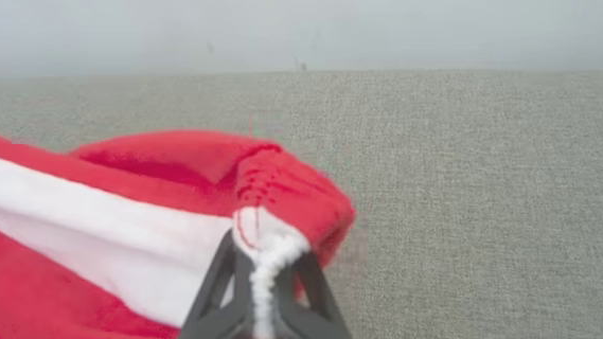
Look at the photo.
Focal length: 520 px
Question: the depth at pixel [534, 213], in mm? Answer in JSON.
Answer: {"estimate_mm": 223}

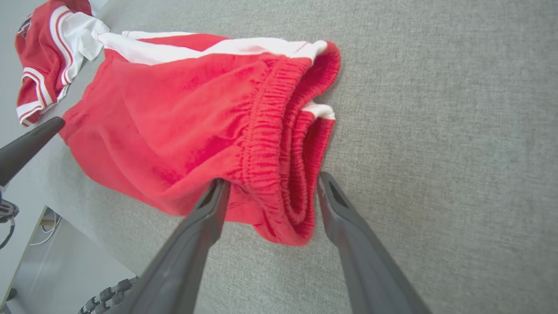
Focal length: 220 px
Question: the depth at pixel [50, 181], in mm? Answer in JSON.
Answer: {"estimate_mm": 289}

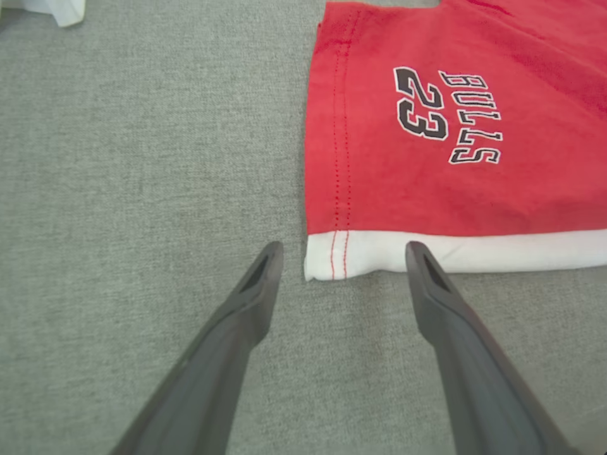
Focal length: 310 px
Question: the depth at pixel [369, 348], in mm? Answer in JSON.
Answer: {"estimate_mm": 122}

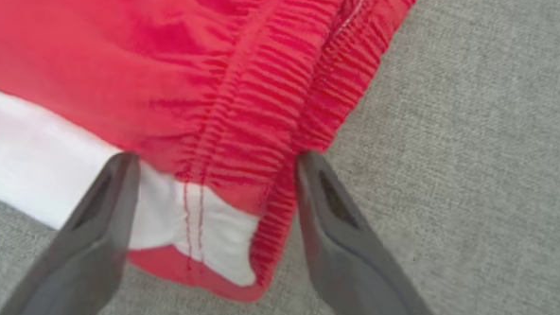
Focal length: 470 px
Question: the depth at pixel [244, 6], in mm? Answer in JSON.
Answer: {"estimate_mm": 112}

